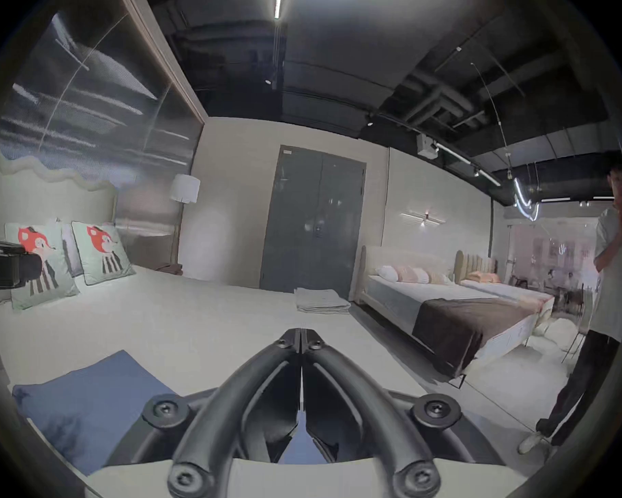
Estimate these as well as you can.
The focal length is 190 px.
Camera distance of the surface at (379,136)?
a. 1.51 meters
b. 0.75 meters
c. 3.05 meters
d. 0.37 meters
c
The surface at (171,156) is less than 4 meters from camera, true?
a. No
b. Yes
b
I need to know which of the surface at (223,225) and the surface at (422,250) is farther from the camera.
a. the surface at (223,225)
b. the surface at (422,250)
b
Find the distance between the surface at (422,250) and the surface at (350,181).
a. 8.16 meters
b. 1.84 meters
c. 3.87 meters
b
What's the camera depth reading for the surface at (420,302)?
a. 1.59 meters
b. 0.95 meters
a
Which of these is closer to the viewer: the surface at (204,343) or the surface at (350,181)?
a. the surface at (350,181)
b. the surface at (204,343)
b
